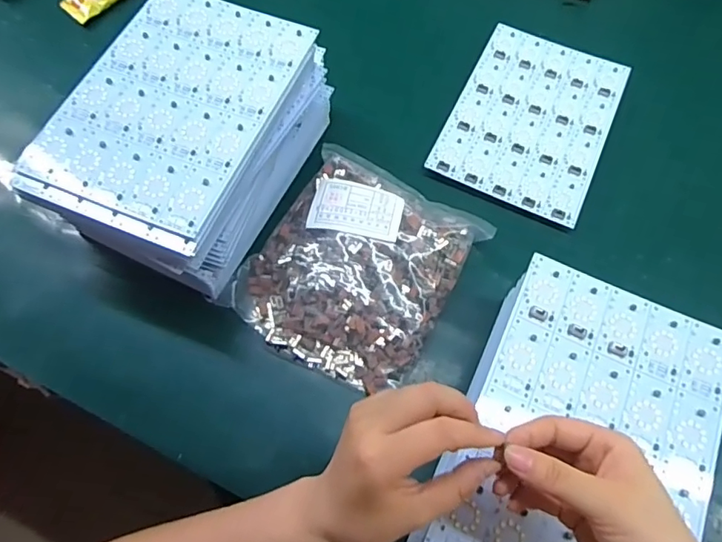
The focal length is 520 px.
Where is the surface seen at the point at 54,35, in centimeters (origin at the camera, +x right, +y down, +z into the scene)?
(-36.2, -27.8, 61.1)

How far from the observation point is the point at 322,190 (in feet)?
1.649

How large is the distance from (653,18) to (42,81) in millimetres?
733

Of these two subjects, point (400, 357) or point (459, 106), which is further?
point (459, 106)

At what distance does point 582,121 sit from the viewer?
0.582 metres

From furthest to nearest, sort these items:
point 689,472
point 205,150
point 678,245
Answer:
point 678,245, point 205,150, point 689,472

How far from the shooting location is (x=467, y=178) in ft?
1.798

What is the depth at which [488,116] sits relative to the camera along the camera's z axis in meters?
0.582

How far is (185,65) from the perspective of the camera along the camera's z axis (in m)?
0.465

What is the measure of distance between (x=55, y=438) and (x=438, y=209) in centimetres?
98.4

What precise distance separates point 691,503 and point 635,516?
131 mm

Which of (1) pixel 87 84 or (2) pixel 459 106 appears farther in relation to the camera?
(2) pixel 459 106

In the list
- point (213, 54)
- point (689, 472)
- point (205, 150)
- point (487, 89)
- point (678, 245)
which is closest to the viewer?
point (689, 472)

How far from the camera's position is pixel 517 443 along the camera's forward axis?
0.977 feet

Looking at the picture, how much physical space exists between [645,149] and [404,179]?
27.0 centimetres

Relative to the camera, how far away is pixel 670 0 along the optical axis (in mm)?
672

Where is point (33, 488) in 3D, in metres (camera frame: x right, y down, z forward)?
(-0.667, 0.444, 1.060)

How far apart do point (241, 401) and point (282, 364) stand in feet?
0.157

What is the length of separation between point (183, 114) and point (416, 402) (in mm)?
318

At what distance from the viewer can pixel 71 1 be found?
24.66 inches

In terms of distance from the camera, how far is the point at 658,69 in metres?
0.613

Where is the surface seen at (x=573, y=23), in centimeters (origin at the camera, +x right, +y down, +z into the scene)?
(26.3, -30.7, 64.7)
